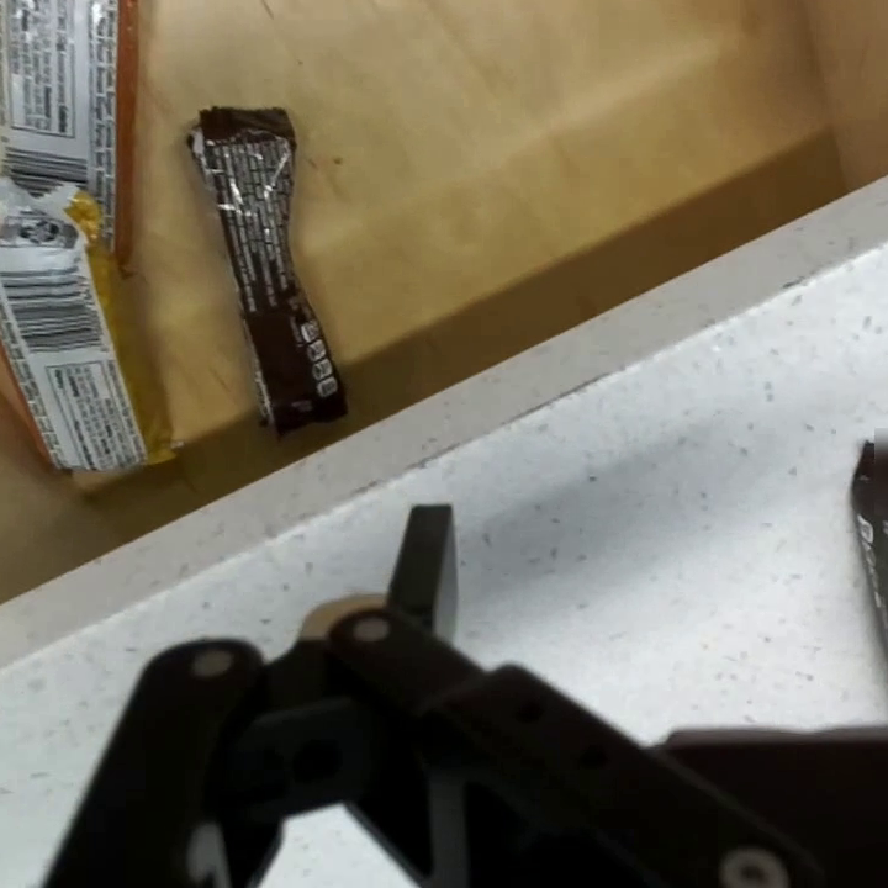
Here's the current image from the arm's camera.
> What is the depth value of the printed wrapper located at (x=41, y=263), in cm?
28.2 cm
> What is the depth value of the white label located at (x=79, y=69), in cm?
28.4 cm
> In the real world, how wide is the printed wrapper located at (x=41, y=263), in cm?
4.1 cm
